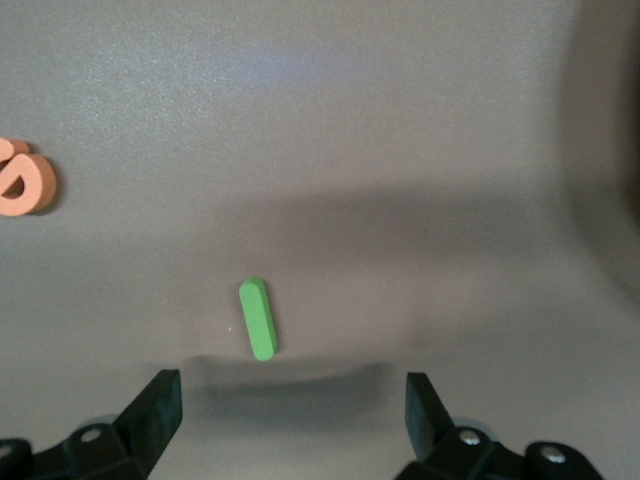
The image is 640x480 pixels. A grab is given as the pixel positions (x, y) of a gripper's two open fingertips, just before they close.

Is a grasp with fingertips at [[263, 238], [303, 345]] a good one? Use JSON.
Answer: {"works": false, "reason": "slips"}

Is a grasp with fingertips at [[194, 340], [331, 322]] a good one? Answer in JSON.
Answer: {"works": true}

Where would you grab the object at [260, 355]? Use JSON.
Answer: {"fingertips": [[220, 324], [298, 310]]}

